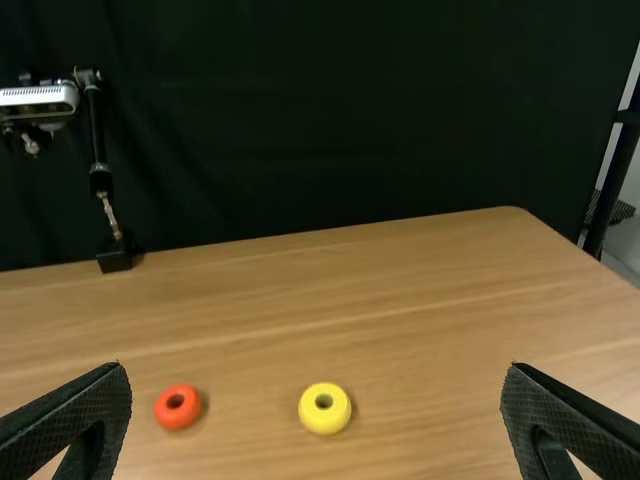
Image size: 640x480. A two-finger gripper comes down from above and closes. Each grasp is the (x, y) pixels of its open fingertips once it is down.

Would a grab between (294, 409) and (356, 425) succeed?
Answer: Yes

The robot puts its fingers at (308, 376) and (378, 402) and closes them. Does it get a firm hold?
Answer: No

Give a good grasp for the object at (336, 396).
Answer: [[288, 417], [361, 411]]

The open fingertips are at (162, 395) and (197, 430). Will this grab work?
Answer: Yes

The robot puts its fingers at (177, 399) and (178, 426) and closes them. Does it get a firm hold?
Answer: No

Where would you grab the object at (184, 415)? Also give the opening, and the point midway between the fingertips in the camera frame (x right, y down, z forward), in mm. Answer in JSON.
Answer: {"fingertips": [[147, 429], [211, 395]], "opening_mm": 64, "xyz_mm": [-130, 166, 376]}

